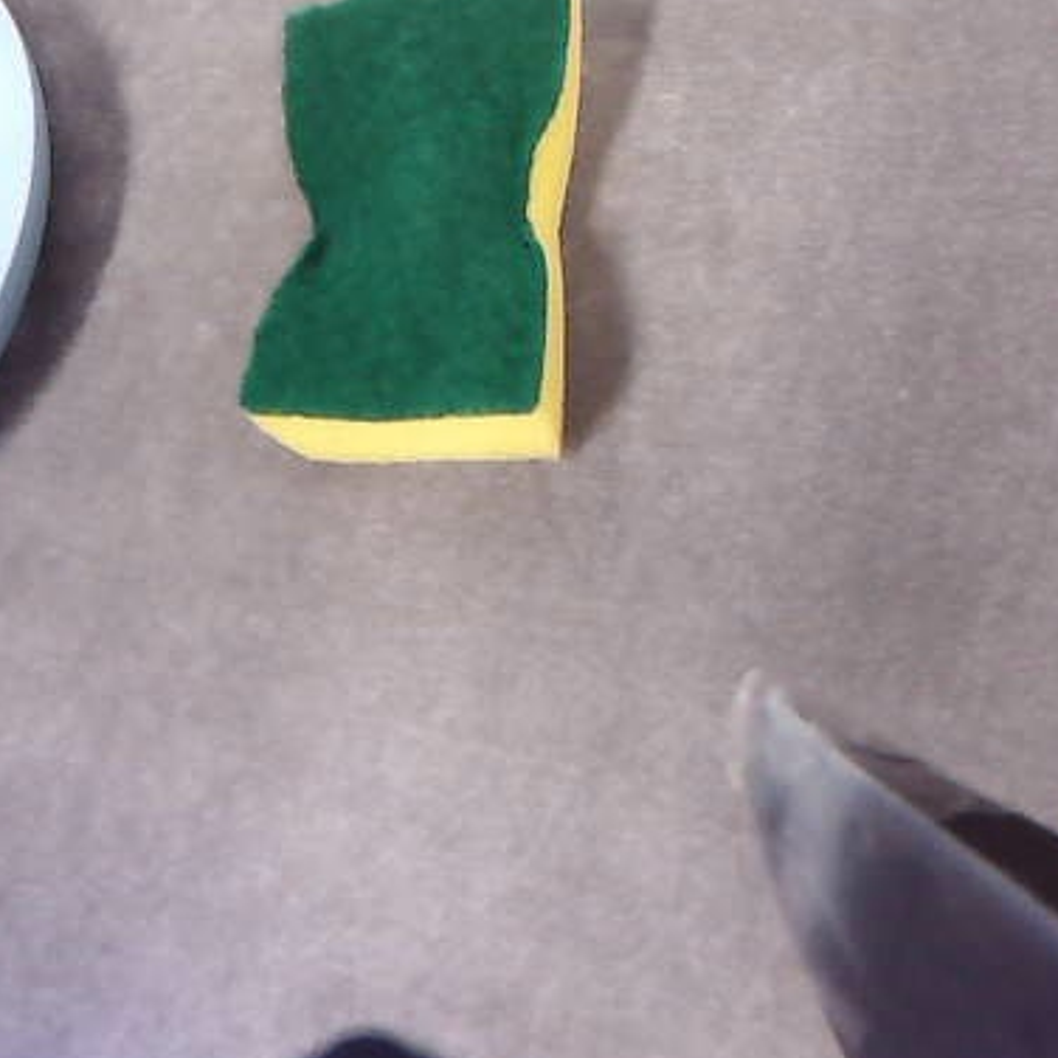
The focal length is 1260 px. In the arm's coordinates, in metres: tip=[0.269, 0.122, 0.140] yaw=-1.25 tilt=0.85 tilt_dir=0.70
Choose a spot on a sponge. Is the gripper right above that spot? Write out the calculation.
Sponge: at (412, 336)
Spot straight below the gripper: (601, 848)
Error right in the image: about -0.024 m
Error up in the image: about 0.096 m
Image right, in the arm's axes = (cos(yaw), sin(yaw)) = (cos(-1.25), sin(-1.25)) = (0.315, -0.949)
Image up, in the arm's axes = (-sin(yaw), cos(yaw)) = (0.949, 0.315)
Move = error right * image right + error up * image up = -0.024 * (0.315, -0.949) + 0.096 * (0.949, 0.315) = (0.084, 0.053) m
Target = tip + move = (0.269, 0.122) + (0.084, 0.053) = (0.353, 0.175) m
Distance to move = sqrt(0.084^2 + 0.053^2) = 0.099 m
Lined up (within 0.02 m)? 0.099 >= 0.02, so no
